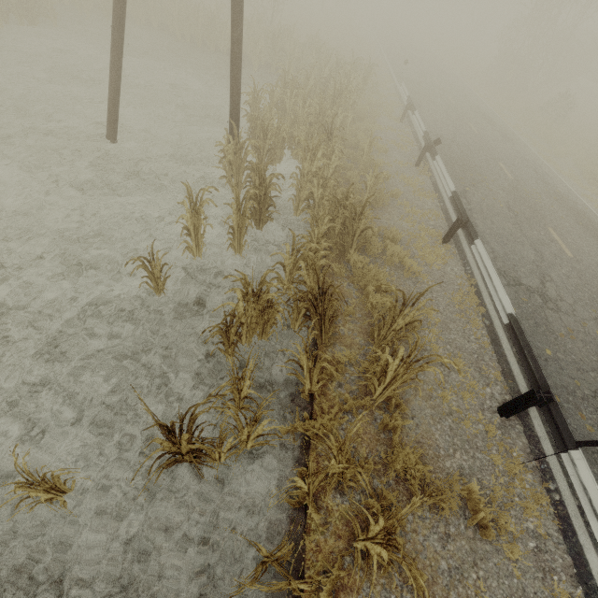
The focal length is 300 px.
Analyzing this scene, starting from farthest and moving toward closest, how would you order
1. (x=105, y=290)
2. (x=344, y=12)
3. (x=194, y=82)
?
1. (x=344, y=12)
2. (x=194, y=82)
3. (x=105, y=290)

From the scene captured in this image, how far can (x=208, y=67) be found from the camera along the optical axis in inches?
605

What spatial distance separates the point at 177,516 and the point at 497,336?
6787 millimetres

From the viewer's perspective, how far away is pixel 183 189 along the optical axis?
841 cm

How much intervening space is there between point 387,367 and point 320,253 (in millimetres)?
2371

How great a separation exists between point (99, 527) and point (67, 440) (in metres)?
1.24

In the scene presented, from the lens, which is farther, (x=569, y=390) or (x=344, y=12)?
(x=344, y=12)

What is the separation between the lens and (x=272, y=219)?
7.63m

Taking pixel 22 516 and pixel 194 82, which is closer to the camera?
pixel 22 516

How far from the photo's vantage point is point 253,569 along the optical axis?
145 inches

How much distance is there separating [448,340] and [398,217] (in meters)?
4.45

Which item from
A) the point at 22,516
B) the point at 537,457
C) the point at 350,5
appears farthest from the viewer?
the point at 350,5

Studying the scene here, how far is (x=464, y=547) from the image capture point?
13.2ft

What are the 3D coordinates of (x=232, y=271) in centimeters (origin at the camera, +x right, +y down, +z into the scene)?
(-151, -62, 677)

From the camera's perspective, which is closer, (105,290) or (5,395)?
(5,395)

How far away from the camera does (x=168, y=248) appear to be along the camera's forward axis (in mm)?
6852

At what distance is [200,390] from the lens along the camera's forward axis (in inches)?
195

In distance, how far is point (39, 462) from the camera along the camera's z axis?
396 centimetres

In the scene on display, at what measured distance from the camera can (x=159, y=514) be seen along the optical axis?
3.85 meters

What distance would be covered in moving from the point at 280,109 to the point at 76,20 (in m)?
13.4

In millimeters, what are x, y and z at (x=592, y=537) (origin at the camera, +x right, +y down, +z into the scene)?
(4188, 3403, 4262)

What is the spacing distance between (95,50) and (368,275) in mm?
16831

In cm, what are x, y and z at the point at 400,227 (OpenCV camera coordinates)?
(300, -211, 884)
